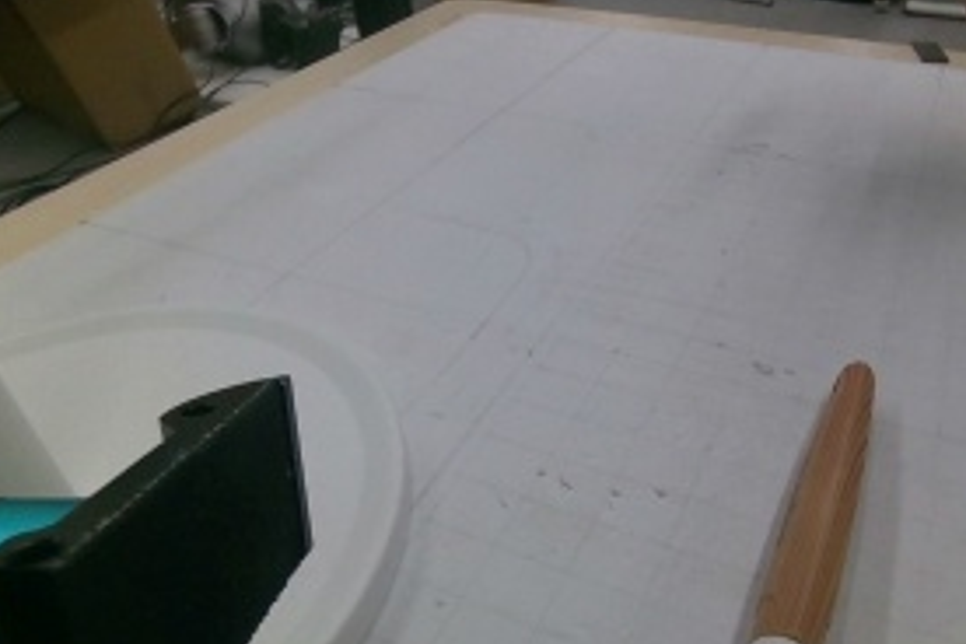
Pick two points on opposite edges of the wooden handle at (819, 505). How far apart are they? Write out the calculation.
Real size ≈ 1.7 cm
Opposite edges: (791, 497), (852, 514)
Size in pixels = √((852 - 791)² + (514 - 497)²) = 63 px
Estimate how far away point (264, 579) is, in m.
0.082
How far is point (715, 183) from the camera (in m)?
0.405
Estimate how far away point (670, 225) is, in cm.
37.1
